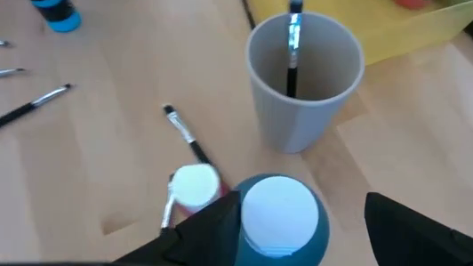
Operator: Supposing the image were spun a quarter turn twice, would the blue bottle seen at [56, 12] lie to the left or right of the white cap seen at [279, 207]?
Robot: Right
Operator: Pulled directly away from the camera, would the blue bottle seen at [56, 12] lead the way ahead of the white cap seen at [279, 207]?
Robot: Yes
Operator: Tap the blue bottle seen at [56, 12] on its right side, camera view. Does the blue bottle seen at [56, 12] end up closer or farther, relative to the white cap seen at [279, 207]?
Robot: Farther
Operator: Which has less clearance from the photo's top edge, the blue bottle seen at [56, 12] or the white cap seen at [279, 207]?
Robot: The blue bottle
